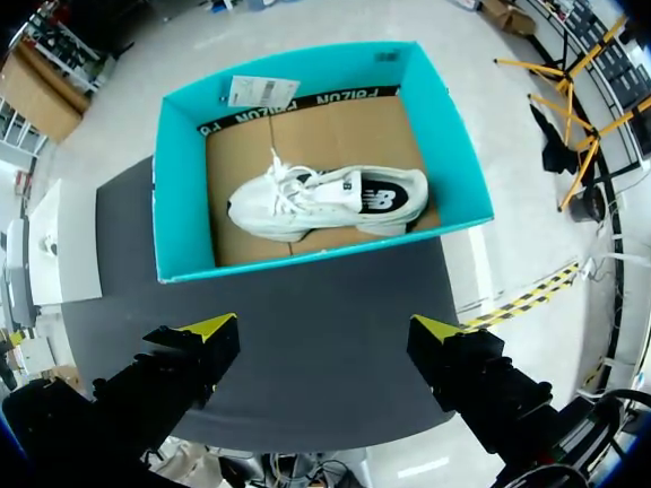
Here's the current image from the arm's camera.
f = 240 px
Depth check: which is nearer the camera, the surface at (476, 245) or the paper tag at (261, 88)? paper tag at (261, 88)
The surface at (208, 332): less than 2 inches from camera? No.
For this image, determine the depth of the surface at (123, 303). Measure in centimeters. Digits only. 40.5
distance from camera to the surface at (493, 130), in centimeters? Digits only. 113.9
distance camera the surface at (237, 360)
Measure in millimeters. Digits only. 382
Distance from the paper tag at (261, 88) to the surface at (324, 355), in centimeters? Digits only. 44.9
